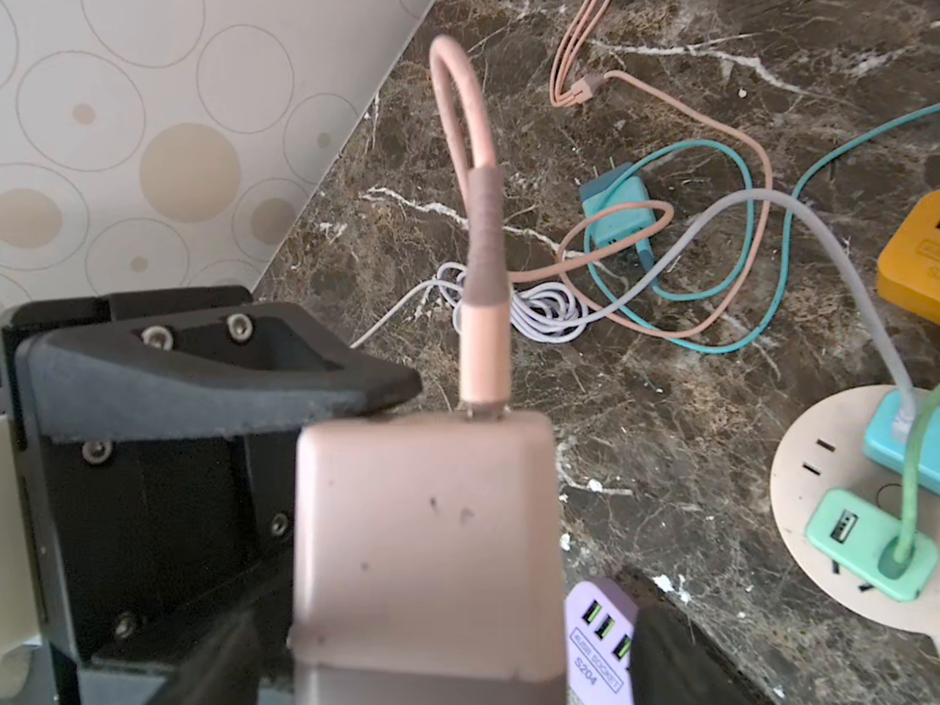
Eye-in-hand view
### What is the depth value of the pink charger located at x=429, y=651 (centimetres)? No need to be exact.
Maybe 8 centimetres.

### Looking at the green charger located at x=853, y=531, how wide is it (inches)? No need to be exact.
It's about 1 inch across.

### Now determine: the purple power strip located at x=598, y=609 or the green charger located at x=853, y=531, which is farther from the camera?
The purple power strip is more distant.

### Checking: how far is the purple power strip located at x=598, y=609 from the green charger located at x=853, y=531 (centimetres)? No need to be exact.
Roughly 14 centimetres.

